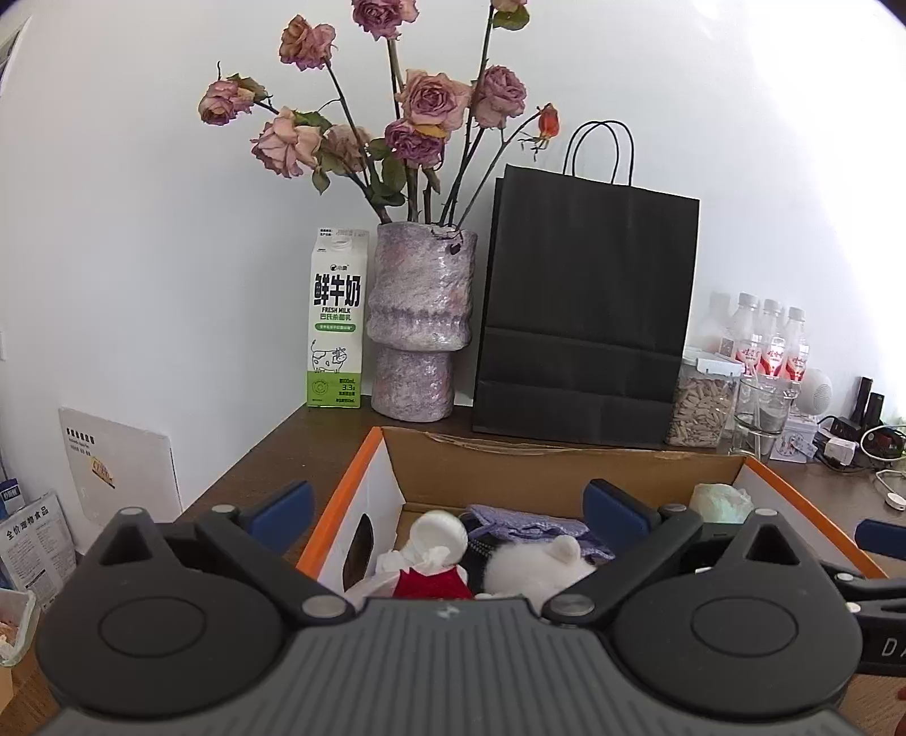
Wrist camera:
the milk carton located at 341,251 actual length: 23.5 cm
depth order the white plush vs the milk carton located at 341,251 - farther: the milk carton
the black paper bag z distance from camera: 47.8 cm
